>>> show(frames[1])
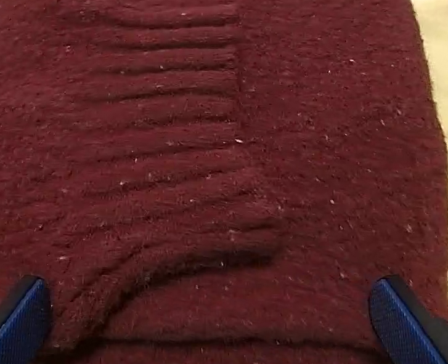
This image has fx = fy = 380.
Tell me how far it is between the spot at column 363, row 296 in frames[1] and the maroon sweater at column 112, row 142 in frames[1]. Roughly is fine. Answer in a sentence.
The straight-line distance between the spot at column 363, row 296 in frames[1] and the maroon sweater at column 112, row 142 in frames[1] is 102 mm.
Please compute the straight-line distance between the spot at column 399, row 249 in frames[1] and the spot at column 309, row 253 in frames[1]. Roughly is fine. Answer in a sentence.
The segment joining the spot at column 399, row 249 in frames[1] and the spot at column 309, row 253 in frames[1] has a length of 31 mm.
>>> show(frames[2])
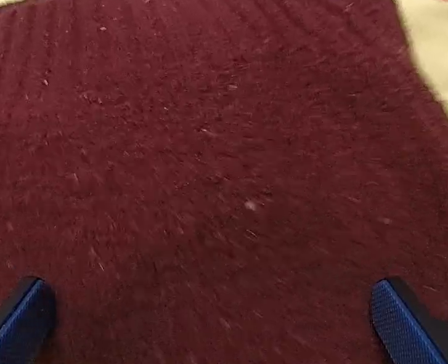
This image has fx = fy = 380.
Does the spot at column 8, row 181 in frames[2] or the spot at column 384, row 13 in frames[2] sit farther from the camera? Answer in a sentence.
Ranking the spot at column 8, row 181 in frames[2] and the spot at column 384, row 13 in frames[2] by depth, the farther comes out as the spot at column 384, row 13 in frames[2].
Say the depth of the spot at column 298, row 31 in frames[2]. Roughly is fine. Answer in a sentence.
The spot at column 298, row 31 in frames[2] sits 166 mm from the camera.
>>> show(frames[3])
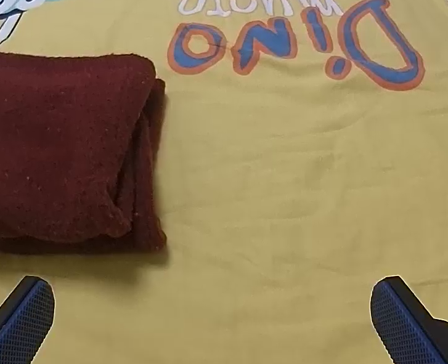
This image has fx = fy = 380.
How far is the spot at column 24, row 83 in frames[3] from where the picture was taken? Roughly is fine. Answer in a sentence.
From the lens, the spot at column 24, row 83 in frames[3] is about 344 mm away.
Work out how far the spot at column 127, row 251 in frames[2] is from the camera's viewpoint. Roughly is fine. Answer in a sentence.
The spot at column 127, row 251 in frames[2] sits 122 mm from the camera.
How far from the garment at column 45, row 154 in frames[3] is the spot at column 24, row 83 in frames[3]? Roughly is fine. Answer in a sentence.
From the spot at column 24, row 83 in frames[3] to the garment at column 45, row 154 in frames[3] it is 99 mm.
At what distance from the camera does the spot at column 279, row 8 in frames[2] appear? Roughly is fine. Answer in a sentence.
The estimated depth of the spot at column 279, row 8 in frames[2] from the camera is 174 mm.
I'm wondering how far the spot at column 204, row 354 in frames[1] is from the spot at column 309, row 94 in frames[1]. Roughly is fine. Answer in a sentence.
The spot at column 204, row 354 in frames[1] lies at a distance from the spot at column 309, row 94 in frames[1] of about 101 mm.
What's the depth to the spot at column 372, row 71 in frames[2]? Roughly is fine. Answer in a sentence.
Measured from the camera, the spot at column 372, row 71 in frames[2] is 154 mm away.
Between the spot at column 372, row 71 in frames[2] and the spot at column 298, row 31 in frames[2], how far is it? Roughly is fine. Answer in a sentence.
The distance of the spot at column 298, row 31 in frames[2] from the spot at column 372, row 71 in frames[2] is about 40 mm.
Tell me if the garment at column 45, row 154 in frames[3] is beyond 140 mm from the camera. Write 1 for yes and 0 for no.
1
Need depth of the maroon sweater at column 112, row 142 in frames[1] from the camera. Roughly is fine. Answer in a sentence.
From the lens, the maroon sweater at column 112, row 142 in frames[1] is about 135 mm away.
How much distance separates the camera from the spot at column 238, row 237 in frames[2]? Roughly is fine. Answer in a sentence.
The image puts the spot at column 238, row 237 in frames[2] at a depth of 125 mm.
